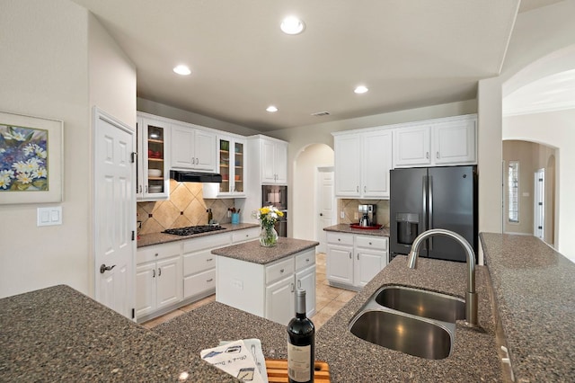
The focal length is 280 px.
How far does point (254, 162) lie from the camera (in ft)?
15.9

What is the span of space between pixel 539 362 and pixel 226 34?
2.38m

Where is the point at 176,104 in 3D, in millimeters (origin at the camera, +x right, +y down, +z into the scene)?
(-1558, -1217, 3930)

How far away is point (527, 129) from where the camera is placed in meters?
5.47

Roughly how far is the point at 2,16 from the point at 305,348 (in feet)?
7.23

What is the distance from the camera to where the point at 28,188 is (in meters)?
1.55

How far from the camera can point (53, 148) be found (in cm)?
166

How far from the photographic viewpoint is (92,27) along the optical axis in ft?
6.17

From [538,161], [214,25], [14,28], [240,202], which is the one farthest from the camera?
[538,161]

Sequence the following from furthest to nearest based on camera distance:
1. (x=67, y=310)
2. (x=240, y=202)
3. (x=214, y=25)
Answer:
1. (x=240, y=202)
2. (x=214, y=25)
3. (x=67, y=310)

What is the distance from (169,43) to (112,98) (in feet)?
2.05

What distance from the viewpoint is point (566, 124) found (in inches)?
205

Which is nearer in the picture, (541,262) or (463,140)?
(541,262)

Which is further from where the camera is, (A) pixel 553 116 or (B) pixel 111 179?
(A) pixel 553 116

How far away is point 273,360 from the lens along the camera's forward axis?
0.91 meters

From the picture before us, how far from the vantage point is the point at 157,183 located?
354cm

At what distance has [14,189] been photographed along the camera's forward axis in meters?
1.51

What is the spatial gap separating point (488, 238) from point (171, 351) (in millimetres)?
1900

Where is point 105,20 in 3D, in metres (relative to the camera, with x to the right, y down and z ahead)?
(-1.26, -1.18, 1.94)

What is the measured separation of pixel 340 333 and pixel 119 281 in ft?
6.76

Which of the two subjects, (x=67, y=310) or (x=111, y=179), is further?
(x=111, y=179)

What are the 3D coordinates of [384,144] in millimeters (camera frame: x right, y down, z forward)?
(1401, -684, 4059)

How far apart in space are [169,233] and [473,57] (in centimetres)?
383
